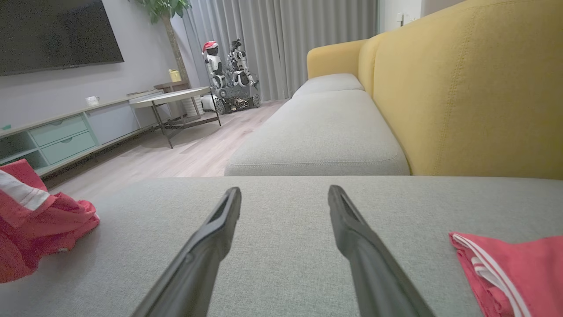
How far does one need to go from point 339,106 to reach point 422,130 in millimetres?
539

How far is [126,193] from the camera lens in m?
0.537

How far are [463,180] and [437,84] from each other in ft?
0.711

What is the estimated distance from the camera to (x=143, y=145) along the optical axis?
2.357 metres

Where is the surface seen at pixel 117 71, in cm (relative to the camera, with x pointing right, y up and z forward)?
(-190.5, 121.5, 244.2)

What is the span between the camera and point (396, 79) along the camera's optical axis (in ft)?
2.557

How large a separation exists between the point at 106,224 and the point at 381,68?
1.289m

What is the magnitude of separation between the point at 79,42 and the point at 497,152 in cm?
311.4

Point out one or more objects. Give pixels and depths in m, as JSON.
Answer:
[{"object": "yellow backrest", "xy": [474, 88], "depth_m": 0.397}]

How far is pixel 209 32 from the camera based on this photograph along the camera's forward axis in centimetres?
352.5

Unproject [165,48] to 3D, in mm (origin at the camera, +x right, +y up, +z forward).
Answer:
(-1725, 1898, 3146)

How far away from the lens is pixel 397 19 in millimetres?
1927

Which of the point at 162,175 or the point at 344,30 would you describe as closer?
the point at 162,175

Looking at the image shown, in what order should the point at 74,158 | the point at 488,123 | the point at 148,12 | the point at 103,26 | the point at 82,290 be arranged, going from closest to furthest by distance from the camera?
1. the point at 82,290
2. the point at 488,123
3. the point at 74,158
4. the point at 103,26
5. the point at 148,12

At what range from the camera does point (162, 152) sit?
2.024 m

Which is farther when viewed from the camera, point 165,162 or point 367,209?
point 165,162

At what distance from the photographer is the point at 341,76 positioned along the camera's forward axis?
7.248ft

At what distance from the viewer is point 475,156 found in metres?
0.448
